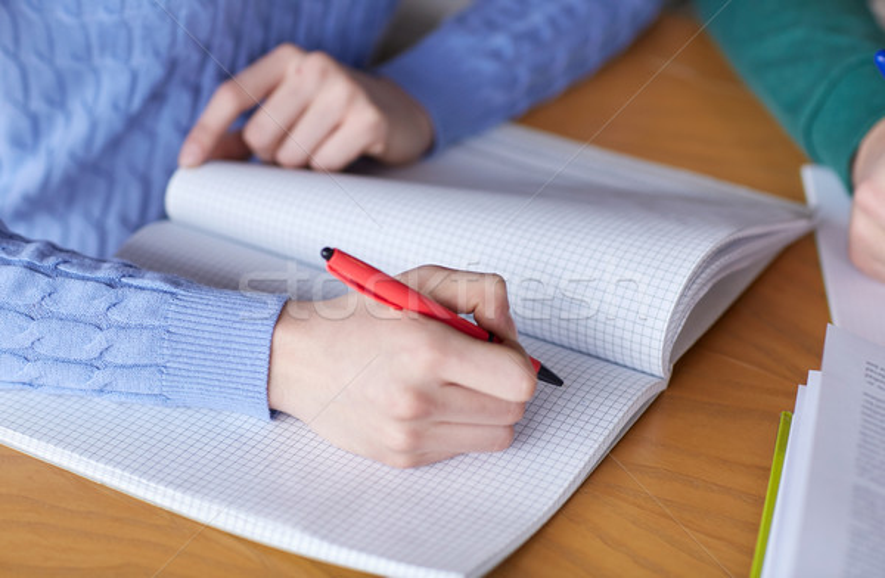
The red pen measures 0.009 m across.
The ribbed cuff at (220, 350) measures 0.057 m across.
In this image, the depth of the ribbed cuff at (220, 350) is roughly 0.620 m.
